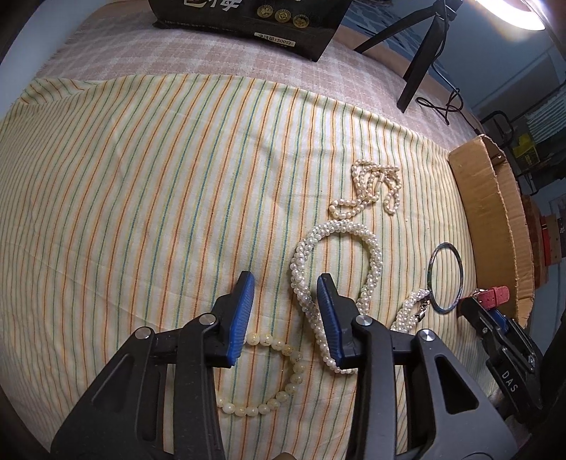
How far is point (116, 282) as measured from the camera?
0.09 meters

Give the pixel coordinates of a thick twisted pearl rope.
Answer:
[336,262]

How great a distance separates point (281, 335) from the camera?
114 mm

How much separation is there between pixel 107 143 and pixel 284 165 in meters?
0.13

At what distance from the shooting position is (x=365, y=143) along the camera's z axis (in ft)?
0.56

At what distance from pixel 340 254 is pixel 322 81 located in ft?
0.56

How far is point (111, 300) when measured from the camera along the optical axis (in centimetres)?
8.9

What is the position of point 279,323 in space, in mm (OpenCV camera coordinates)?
(-2, 58, 116)

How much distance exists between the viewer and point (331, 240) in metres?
0.14

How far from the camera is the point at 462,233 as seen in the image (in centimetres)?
19.0

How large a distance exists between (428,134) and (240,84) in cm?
23.8

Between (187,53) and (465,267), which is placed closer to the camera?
(187,53)

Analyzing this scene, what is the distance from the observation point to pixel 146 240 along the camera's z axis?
0.10 m

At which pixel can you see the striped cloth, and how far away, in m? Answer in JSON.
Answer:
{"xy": [142, 195], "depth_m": 0.110}

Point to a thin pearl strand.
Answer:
(374, 188)

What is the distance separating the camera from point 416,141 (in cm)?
19.4

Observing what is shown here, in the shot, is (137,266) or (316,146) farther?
(316,146)

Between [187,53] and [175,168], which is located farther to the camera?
[187,53]

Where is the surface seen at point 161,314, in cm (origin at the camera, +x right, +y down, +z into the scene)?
(-6.6, 4.9, 9.8)

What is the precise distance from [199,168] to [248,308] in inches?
3.42
